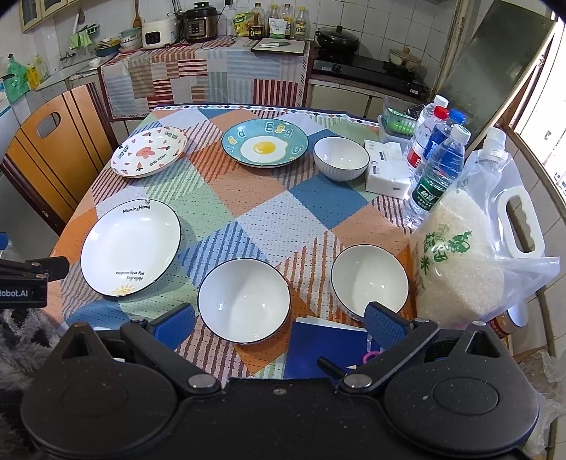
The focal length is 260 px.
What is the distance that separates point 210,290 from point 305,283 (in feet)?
0.478

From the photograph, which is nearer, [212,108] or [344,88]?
[212,108]

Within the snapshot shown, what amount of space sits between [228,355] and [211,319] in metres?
0.058

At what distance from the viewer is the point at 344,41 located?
1135 mm

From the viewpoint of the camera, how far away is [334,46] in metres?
1.176

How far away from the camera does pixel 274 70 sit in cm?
119.4

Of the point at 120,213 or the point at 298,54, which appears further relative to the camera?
the point at 298,54

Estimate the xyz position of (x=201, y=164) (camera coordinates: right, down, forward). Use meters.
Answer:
(-0.174, -0.185, 0.562)

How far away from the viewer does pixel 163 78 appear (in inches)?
49.03

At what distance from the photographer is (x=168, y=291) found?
1.269 feet

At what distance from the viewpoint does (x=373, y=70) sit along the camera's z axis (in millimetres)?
1182

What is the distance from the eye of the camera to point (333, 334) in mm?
360

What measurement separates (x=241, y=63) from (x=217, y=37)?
1.398ft

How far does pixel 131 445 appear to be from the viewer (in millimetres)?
32

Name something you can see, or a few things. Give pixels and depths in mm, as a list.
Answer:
- teal egg plate (265, 148): 587 mm
- blue notebook (318, 346): 350 mm
- checked tablecloth (269, 212): 487 mm
- rice bag (463, 261): 279 mm
- white plate (130, 247): 423 mm
- tissue pack (387, 173): 492 mm

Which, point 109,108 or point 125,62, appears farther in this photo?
point 109,108

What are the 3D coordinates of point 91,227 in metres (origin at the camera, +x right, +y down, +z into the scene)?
(-0.388, -0.039, 0.452)
